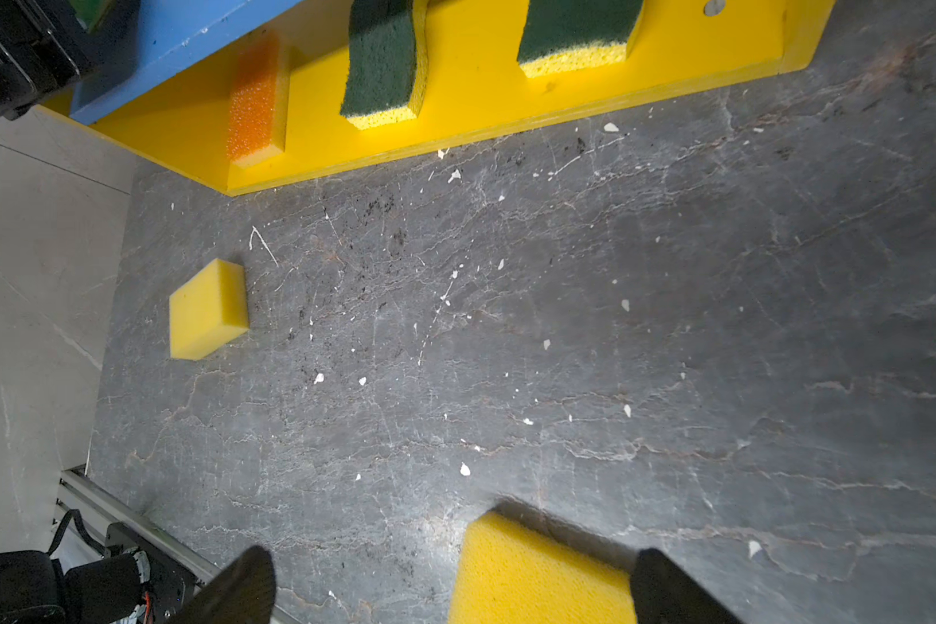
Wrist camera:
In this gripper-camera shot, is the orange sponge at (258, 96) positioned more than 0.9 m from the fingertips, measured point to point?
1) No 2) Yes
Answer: 1) No
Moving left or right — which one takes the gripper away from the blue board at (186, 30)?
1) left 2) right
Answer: 2) right
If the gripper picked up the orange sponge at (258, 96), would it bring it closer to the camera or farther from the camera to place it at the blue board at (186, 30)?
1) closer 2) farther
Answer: 1) closer
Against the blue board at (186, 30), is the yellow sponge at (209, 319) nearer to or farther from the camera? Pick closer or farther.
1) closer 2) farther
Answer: 2) farther
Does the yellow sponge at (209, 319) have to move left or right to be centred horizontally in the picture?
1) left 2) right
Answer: 2) right
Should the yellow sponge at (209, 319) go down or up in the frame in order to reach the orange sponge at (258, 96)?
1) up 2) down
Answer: 1) up
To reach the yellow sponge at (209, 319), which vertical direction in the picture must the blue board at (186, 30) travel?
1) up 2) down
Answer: 2) down
